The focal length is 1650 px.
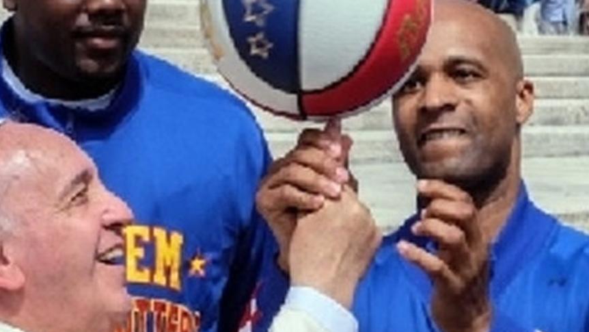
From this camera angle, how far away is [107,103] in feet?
9.97

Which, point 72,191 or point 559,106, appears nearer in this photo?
point 72,191

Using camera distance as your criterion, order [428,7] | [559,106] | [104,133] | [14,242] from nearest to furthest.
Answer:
[14,242] → [428,7] → [104,133] → [559,106]

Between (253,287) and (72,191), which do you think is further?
(253,287)

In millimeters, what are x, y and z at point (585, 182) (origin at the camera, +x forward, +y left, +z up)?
(9594, -1688, -95)

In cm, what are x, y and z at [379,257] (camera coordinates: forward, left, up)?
(286, -15, -16)

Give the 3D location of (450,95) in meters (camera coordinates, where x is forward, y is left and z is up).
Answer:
(2.75, -0.26, 0.12)

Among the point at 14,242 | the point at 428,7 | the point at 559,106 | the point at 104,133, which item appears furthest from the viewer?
the point at 559,106

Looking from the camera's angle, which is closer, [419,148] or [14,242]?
[14,242]

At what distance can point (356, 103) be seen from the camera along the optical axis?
2.51 meters

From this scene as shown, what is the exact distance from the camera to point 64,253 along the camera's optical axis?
7.18 ft

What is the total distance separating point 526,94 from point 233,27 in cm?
65

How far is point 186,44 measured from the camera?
11651 millimetres

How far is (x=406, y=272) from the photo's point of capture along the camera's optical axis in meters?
2.82

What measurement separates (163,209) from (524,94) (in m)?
0.68

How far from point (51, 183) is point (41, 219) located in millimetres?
58

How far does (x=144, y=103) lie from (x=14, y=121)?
599 mm

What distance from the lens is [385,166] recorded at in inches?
400

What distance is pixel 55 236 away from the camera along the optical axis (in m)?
2.19

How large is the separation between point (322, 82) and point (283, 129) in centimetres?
737

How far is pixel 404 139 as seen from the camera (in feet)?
9.30

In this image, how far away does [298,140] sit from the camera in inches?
100

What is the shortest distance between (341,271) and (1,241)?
48cm
